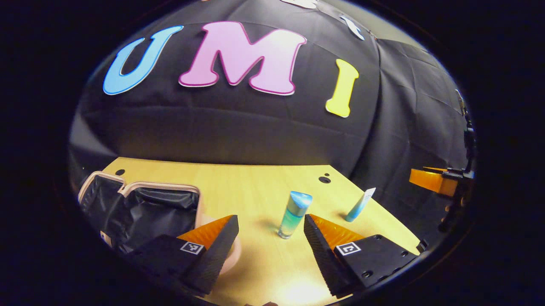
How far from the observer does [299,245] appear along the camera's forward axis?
232 millimetres

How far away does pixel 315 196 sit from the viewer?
0.421 m

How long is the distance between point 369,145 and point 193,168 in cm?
88.0

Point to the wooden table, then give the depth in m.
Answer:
[255, 182], 0.453 m

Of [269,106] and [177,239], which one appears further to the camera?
[269,106]

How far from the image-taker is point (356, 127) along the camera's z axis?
0.566 metres

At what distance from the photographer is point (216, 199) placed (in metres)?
0.344

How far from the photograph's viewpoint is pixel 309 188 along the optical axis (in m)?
0.466

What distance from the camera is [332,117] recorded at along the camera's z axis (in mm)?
502

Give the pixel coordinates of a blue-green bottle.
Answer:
(294,214)

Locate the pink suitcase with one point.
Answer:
(140, 208)

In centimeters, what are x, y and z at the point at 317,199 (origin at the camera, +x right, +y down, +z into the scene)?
(15.0, 16.5, 41.2)

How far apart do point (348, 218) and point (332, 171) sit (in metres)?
0.340

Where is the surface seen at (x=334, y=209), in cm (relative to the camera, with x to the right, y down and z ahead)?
(19.6, 19.5, 36.5)

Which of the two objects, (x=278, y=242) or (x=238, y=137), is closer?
(x=278, y=242)

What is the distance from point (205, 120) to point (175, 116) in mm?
109

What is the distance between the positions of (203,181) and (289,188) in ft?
0.961

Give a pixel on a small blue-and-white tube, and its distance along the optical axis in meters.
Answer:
(359, 205), 0.267 meters

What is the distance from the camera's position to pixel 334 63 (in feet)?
1.220

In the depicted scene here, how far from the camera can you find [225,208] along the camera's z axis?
1.040ft

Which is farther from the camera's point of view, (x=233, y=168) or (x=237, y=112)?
(x=233, y=168)
